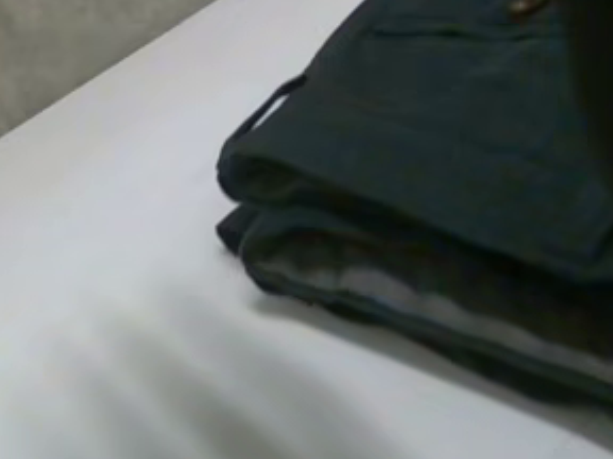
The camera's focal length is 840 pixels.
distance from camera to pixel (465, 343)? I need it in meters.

0.265 meters

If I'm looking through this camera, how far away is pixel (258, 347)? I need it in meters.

0.313 meters

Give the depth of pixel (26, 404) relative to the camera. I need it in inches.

13.2 inches

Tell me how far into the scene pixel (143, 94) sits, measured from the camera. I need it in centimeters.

60.0 centimeters

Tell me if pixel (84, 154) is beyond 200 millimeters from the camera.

yes

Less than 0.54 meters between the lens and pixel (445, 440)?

yes

